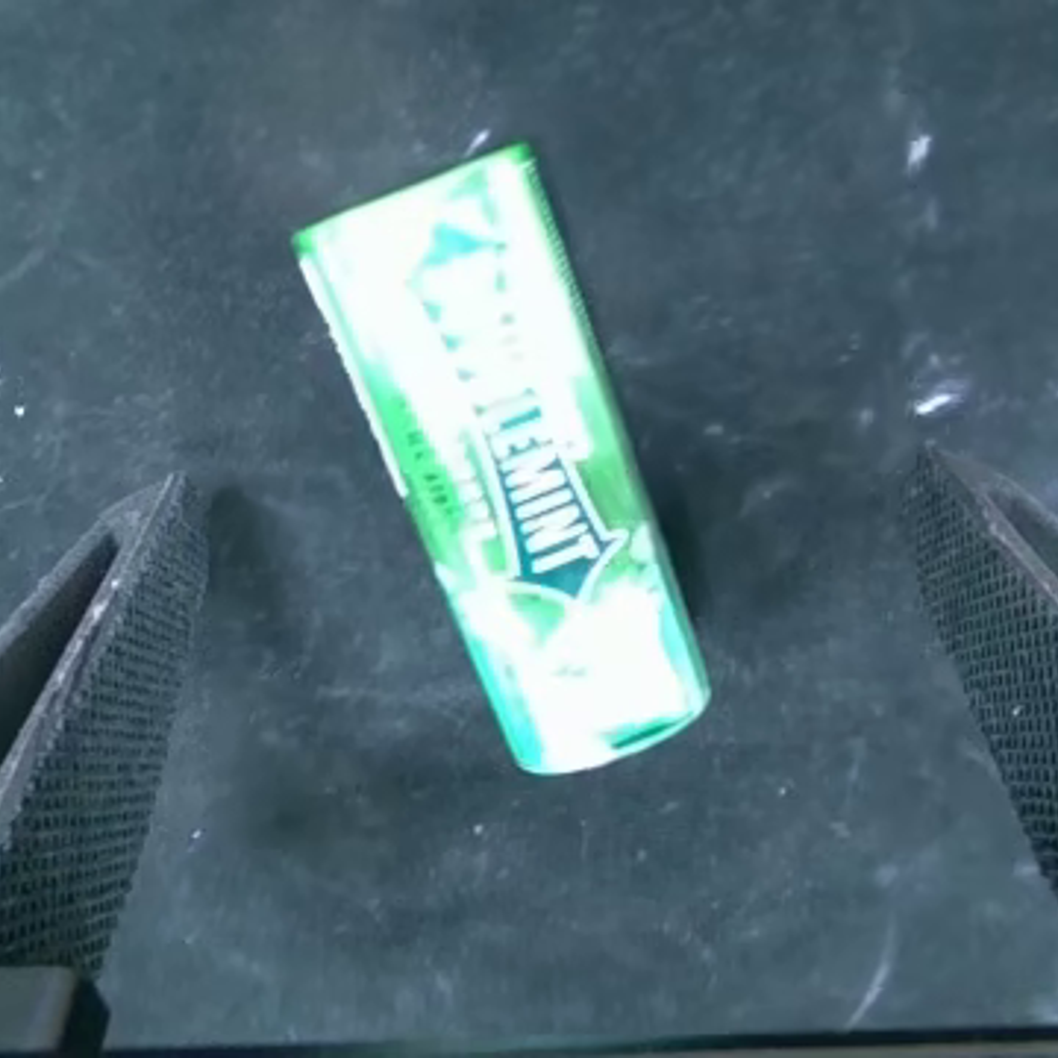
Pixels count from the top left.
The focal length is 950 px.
Prompt: How wide do my fingers need to spread to hold the green pack?
Options: 0.9 cm | 2.8 cm | 5.0 cm | 1.6 cm
Response: 2.8 cm

Prompt: Give an estimate of the overall length of the green pack.
Options: 32.4 cm | 16.2 cm | 65.0 cm | 8.1 cm
Response: 8.1 cm

Prompt: Checking: how far is the green pack from my camera right now?
Options: 28.1 cm | 17.6 cm | 44.9 cm | 11.0 cm
Response: 11.0 cm

